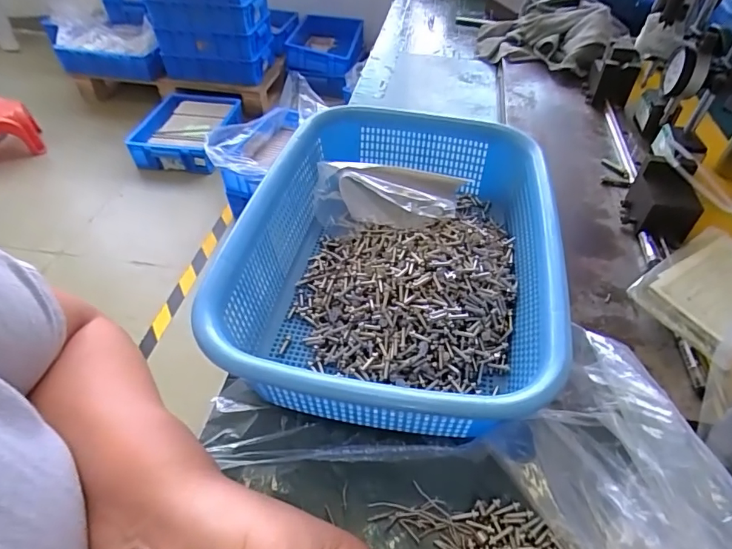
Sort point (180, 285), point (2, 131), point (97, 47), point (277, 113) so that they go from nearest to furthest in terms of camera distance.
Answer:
point (180, 285) → point (277, 113) → point (2, 131) → point (97, 47)

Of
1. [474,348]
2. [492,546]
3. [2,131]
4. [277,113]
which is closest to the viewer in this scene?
[492,546]

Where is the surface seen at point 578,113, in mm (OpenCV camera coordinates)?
(253, -192, 538)

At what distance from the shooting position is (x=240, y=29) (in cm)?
207.5

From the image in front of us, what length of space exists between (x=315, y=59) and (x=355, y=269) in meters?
2.13

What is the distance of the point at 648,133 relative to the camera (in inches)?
19.44

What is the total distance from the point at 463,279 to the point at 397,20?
63.5 cm

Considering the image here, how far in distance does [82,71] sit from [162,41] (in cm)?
43.8

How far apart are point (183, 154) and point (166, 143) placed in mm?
81

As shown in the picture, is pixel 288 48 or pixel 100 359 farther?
pixel 288 48

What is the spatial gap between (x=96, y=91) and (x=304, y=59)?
0.97m

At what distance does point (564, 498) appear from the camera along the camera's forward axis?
0.24 metres

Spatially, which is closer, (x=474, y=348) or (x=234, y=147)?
(x=474, y=348)

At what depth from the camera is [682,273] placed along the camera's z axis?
326 millimetres

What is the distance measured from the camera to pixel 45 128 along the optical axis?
7.571 feet

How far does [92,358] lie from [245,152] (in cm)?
134.7

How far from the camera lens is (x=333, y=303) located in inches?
13.25

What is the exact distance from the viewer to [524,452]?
256mm

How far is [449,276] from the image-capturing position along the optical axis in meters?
0.32

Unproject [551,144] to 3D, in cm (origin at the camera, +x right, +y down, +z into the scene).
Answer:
(20.4, -14.2, 49.9)

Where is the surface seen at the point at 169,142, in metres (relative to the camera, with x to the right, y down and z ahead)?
(-0.735, -0.496, 1.808)

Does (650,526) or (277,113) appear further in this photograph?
(277,113)

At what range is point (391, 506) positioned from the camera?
0.25m
